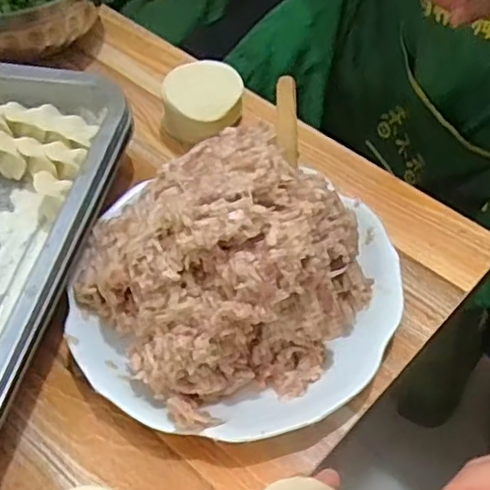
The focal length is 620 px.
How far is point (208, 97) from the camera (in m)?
0.47
